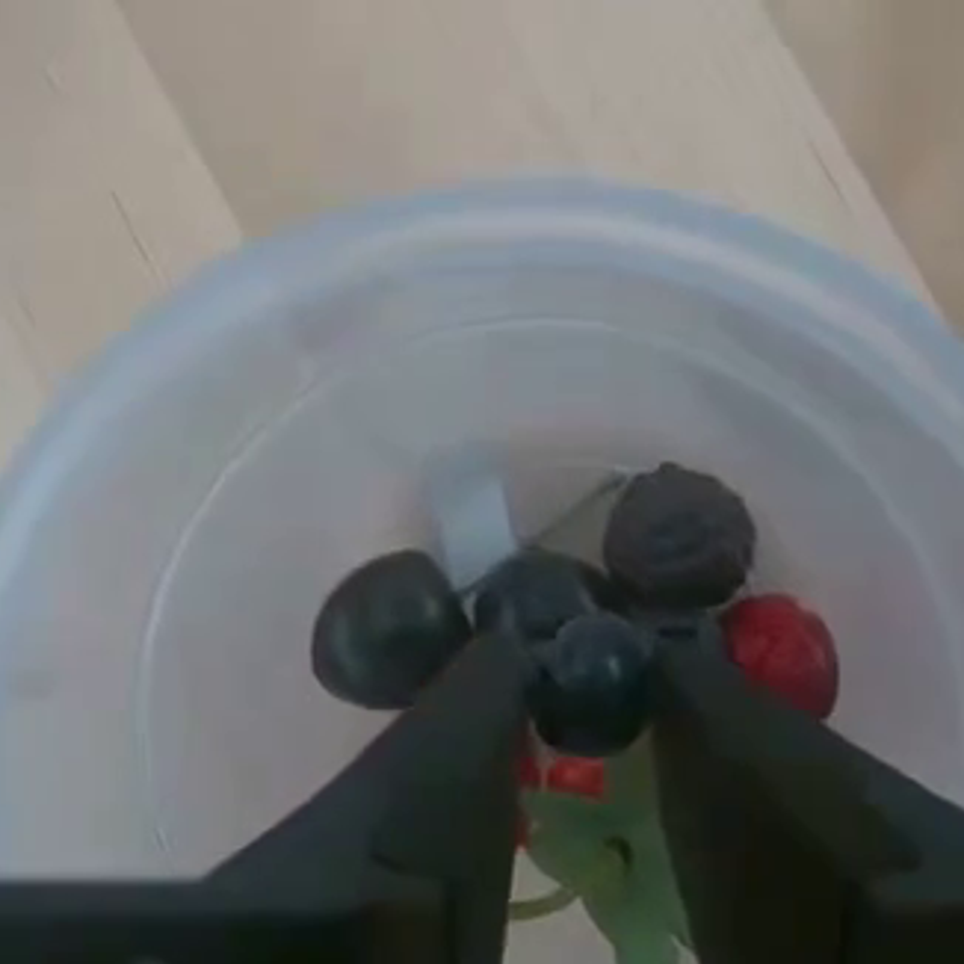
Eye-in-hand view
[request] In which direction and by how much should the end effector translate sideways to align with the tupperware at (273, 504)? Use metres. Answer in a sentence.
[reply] The lateral move that lines the hand up with the tupperware at (273, 504) is 0.052 metres to the left.
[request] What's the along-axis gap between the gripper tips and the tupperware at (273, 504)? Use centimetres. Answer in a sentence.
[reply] In the gripper's forward direction, the gap from the tips to the tupperware at (273, 504) measures 6.2 centimetres.
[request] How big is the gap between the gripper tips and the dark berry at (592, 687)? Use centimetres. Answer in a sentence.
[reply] The distance separating the dark berry at (592, 687) from the fingertips is 0.4 centimetres.
